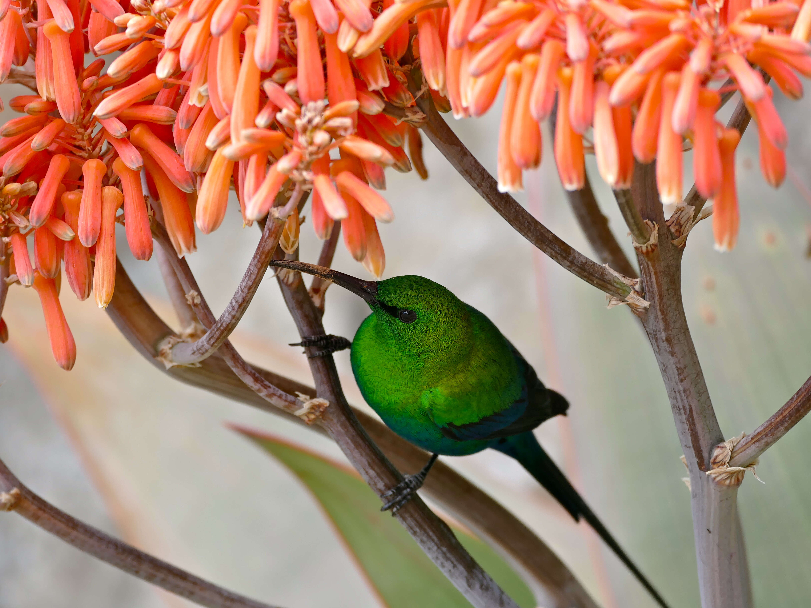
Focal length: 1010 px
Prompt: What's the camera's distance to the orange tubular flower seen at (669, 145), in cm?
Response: 25.4 centimeters

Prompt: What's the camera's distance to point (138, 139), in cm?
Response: 30.4 centimeters

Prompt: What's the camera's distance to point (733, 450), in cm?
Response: 30.9 centimeters

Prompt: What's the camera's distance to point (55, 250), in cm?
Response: 30.8 centimeters

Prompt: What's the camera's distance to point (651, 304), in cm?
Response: 30.3 centimeters

